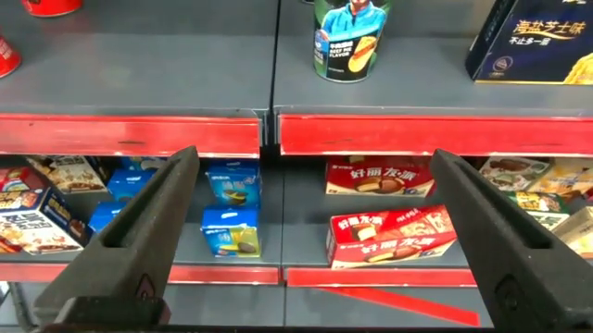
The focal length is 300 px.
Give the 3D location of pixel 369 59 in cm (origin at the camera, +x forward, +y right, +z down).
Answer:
(32.1, 7.8, -11.2)

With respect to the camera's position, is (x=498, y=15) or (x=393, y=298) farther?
(x=393, y=298)

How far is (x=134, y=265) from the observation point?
7.3 centimetres

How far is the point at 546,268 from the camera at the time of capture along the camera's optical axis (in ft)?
0.233

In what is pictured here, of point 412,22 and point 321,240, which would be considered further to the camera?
point 321,240

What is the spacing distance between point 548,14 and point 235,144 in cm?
30.5

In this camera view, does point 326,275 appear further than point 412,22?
Yes

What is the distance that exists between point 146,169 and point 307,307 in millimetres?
603

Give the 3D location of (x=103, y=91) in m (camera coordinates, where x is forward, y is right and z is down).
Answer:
(0.311, -0.197, -0.077)

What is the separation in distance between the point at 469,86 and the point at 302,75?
0.581 feet

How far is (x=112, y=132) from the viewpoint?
0.980 feet

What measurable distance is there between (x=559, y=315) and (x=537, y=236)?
23 mm

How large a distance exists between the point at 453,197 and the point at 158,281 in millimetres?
101

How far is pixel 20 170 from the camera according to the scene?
62.2 centimetres

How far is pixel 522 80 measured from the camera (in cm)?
31.4

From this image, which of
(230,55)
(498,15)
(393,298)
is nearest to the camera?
(498,15)

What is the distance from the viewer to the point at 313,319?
880 millimetres

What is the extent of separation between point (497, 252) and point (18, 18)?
21.95 inches

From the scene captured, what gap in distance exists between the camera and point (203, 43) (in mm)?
374

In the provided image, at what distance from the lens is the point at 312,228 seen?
2.144ft

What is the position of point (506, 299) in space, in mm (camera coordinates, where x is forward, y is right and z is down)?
(80, 56, 36)

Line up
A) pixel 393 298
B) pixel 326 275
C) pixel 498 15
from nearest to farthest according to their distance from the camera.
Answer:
pixel 498 15 → pixel 326 275 → pixel 393 298

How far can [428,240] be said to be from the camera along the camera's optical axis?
0.548 m
